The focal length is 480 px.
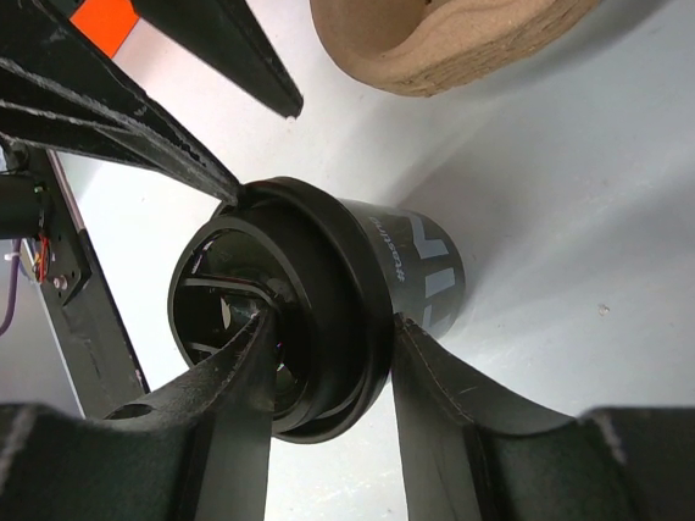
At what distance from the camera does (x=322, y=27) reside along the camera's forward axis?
0.572 feet

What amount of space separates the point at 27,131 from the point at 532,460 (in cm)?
16.3

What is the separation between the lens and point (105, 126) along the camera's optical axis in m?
0.132

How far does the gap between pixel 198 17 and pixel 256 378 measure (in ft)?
0.360

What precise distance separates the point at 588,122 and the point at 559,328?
8.2cm

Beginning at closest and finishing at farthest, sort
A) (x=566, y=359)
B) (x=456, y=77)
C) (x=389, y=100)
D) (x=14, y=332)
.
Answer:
(x=456, y=77) < (x=566, y=359) < (x=389, y=100) < (x=14, y=332)

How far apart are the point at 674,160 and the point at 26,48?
0.644 feet

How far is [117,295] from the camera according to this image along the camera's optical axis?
41.3 centimetres

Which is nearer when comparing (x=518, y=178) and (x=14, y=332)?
(x=518, y=178)

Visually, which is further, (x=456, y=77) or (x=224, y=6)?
(x=456, y=77)

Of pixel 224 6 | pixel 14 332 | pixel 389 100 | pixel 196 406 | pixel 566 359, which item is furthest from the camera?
pixel 14 332

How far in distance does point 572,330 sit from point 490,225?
55 millimetres

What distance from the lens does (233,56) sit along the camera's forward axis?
0.496 ft

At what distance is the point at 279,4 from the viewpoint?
26.9 centimetres

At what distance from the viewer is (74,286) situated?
439 mm

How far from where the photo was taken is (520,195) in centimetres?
20.1

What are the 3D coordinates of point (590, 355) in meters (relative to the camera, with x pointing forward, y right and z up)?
(0.190, 0.097, -0.038)

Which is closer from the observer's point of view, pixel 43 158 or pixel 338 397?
pixel 338 397

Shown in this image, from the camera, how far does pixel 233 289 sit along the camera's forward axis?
0.151m

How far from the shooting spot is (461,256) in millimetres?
219

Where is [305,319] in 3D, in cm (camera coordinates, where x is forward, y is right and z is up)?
(13.1, -1.2, -1.6)

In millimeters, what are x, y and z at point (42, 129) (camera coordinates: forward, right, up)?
(144, -94, 40)

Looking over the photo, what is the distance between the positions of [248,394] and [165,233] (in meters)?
0.297
